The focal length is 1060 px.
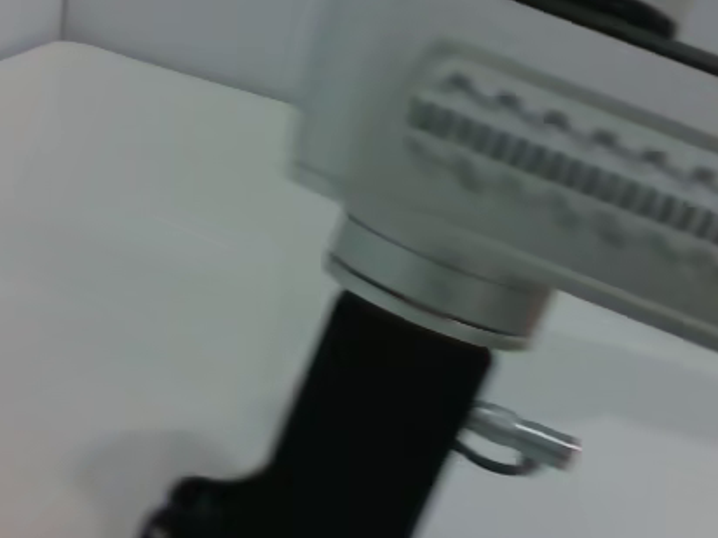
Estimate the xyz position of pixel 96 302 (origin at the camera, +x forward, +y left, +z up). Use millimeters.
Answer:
(521, 129, -16)

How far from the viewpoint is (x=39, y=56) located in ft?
2.768

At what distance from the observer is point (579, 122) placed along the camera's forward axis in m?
0.217

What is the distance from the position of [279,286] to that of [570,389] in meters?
0.165

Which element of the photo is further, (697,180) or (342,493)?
(342,493)

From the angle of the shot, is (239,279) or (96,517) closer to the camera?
(96,517)

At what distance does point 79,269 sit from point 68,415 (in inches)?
5.16

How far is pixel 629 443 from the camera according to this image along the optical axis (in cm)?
51.9

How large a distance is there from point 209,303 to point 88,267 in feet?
0.221

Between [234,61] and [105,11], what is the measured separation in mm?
117

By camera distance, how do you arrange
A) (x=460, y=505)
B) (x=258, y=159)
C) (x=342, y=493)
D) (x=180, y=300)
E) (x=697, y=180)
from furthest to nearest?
(x=258, y=159)
(x=180, y=300)
(x=460, y=505)
(x=342, y=493)
(x=697, y=180)

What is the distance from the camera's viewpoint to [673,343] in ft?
2.076

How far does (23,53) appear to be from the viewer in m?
0.853

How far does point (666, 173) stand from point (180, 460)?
10.43 inches

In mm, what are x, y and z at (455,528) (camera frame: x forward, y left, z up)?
(426, -39, -105)

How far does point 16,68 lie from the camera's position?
80.6cm

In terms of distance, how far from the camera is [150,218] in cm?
62.3

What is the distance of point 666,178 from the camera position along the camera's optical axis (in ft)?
0.710

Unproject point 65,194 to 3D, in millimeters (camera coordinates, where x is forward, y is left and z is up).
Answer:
(625, 173, 44)

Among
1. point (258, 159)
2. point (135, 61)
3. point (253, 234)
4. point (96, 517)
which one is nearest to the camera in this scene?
point (96, 517)

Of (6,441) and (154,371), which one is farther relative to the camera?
(154,371)

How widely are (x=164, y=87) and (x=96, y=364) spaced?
0.421 metres

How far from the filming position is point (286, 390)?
0.489 m
